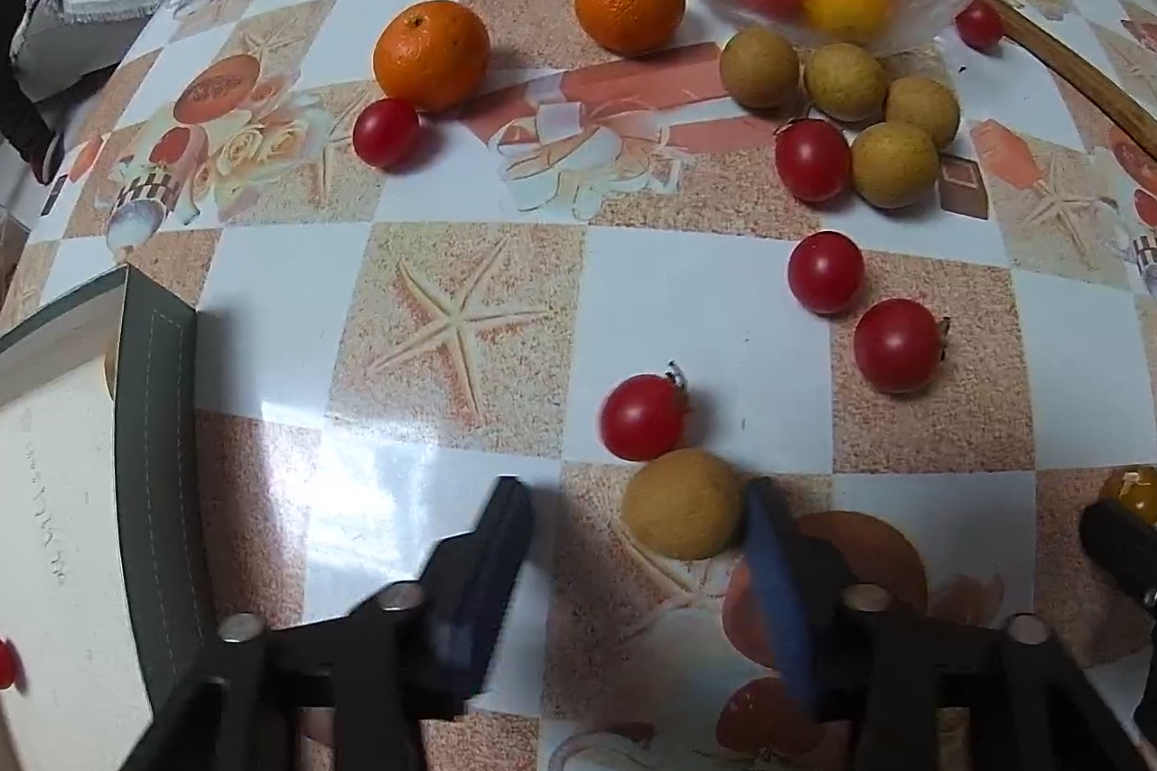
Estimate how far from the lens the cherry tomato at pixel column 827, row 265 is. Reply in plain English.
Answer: Close to 12.8 centimeters.
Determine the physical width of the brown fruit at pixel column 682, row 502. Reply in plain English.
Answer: Roughly 2.5 centimeters.
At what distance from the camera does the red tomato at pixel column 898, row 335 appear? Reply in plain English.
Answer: Its depth is about 12.0 centimeters.
